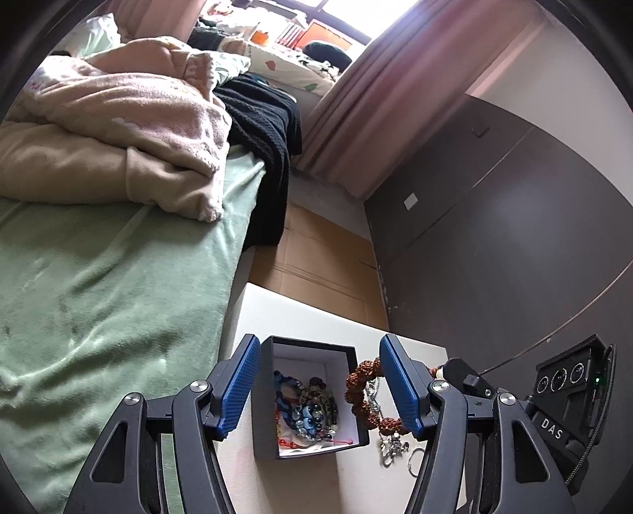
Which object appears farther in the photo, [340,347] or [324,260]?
[324,260]

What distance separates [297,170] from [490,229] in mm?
1231

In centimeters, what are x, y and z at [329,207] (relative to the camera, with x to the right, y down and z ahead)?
(7.0, -41.9, 147.3)

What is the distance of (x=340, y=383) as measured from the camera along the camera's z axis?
0.262 m

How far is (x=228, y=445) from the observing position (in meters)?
0.178

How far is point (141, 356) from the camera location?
0.592ft

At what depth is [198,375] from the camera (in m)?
0.209

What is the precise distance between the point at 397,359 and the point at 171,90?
45.6 cm

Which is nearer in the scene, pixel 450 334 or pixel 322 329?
pixel 322 329

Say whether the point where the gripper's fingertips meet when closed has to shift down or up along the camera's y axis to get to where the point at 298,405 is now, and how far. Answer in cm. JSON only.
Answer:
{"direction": "down", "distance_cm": 10.2}

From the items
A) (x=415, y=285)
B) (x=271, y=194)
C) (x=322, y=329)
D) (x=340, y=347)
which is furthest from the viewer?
(x=415, y=285)

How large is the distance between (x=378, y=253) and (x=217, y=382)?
4.555ft

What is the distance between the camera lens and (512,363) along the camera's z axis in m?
0.545

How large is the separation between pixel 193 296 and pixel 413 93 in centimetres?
152.1

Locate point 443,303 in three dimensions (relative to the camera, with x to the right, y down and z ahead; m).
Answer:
(0.507, 0.114, 0.891)

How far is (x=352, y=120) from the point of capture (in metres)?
1.210

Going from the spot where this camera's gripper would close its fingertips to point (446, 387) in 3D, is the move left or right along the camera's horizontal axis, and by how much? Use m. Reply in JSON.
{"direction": "right", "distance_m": 0.046}

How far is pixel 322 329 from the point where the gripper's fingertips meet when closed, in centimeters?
20.5

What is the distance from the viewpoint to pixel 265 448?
0.168m

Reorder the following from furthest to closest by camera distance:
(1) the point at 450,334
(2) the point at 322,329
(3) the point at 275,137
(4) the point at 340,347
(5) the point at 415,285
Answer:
1. (5) the point at 415,285
2. (1) the point at 450,334
3. (3) the point at 275,137
4. (2) the point at 322,329
5. (4) the point at 340,347

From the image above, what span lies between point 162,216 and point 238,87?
79.5cm

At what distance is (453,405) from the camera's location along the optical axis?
0.063m

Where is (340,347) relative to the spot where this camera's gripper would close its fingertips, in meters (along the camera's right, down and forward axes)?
(0.025, 0.045, 0.128)

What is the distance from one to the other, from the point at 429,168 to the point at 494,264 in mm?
759

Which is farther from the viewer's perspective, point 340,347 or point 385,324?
point 385,324

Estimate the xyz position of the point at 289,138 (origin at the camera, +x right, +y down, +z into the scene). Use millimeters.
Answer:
(-122, -580, 912)

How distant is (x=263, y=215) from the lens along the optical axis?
0.758 metres
